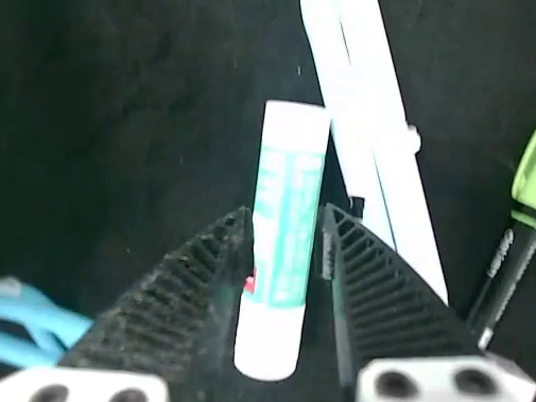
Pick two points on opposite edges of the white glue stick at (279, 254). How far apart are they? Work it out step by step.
Actual span ≈ 7.8 cm
Endpoints: (263, 380), (299, 103)
Span in the image = √((299 − 263)² + (380 − 103)²) = 279 px
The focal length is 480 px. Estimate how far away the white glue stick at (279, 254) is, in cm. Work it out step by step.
Distance = focal length × actual span ÷ span in the image = 480 × 7.8 ÷ 279 = 13.4 cm
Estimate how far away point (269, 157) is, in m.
0.14
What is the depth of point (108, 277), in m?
0.16
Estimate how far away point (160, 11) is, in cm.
15.7
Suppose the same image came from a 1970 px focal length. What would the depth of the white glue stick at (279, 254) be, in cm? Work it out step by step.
Distance = focal length × actual span ÷ span in the image = 1970 × 7.8 ÷ 279 = 55.1 cm
